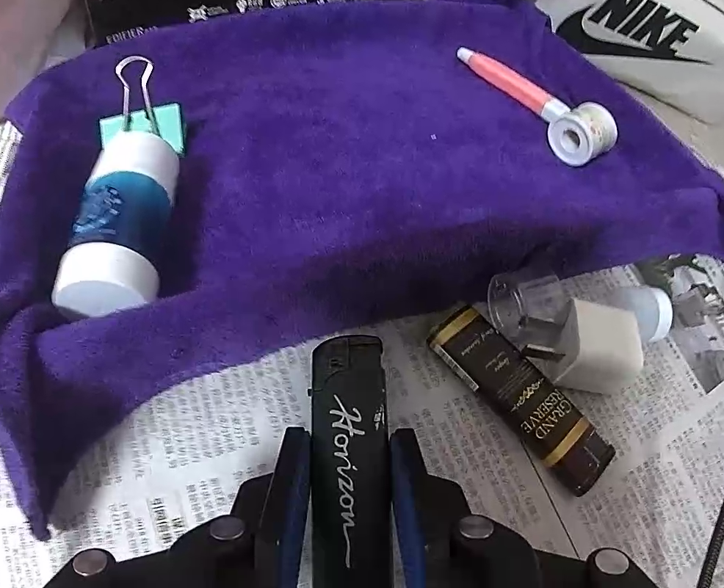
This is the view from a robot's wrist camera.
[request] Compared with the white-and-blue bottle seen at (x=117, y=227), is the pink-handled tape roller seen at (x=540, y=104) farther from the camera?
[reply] Yes
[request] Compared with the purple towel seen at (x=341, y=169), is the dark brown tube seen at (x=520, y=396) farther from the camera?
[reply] No
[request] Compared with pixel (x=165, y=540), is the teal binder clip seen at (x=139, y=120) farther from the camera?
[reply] Yes
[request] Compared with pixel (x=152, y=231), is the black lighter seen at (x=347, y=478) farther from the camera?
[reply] No
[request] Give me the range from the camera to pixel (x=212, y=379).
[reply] Around 14.4 cm
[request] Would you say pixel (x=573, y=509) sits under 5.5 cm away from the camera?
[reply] No
